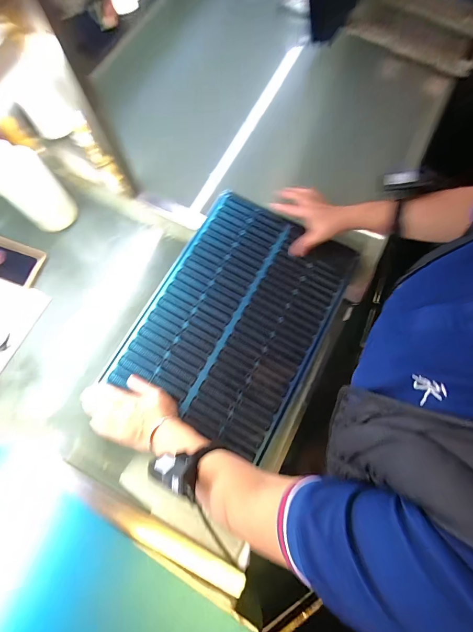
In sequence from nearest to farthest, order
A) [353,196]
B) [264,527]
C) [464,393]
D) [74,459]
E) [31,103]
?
1. [464,393]
2. [264,527]
3. [74,459]
4. [31,103]
5. [353,196]

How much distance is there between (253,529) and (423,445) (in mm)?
195

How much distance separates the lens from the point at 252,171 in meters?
1.04

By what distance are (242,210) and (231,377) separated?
336mm

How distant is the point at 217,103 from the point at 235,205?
80.6 cm

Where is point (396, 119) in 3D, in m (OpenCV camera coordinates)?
(0.499, -0.614, 0.930)

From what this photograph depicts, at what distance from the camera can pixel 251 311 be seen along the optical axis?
0.55m

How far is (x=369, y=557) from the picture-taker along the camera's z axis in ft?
0.61

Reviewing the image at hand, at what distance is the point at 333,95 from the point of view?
2.947 feet

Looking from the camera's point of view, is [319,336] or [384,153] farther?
[384,153]

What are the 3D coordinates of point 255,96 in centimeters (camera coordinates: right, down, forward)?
(8.8, -100.7, 136.6)

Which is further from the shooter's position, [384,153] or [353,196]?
[353,196]

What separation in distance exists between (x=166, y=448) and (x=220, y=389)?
0.13 metres

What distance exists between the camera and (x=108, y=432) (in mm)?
478

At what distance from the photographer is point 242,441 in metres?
0.49

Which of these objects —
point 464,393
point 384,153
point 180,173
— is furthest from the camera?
point 180,173

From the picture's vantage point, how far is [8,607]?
1.758 feet

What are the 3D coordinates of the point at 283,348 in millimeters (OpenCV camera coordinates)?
(85, 58, 537)

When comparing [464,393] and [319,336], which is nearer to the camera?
[464,393]

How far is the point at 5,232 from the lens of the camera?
0.58m

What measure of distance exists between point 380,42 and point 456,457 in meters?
1.02

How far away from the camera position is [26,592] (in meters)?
0.56

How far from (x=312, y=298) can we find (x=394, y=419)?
0.36 m
